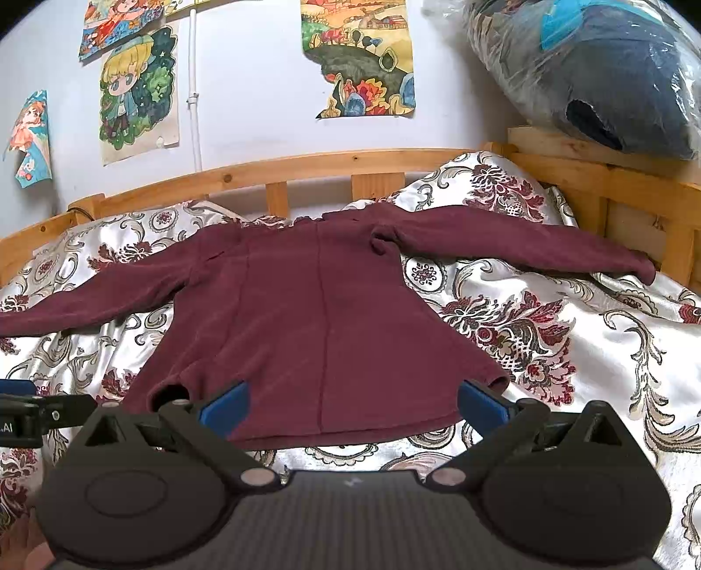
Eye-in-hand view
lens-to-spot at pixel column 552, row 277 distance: 380 mm
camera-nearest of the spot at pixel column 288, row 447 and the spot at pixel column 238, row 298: the spot at pixel column 288, row 447
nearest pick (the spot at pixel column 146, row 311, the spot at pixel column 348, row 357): the spot at pixel column 348, row 357
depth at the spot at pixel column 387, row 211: 540 mm
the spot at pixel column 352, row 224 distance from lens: 500 mm
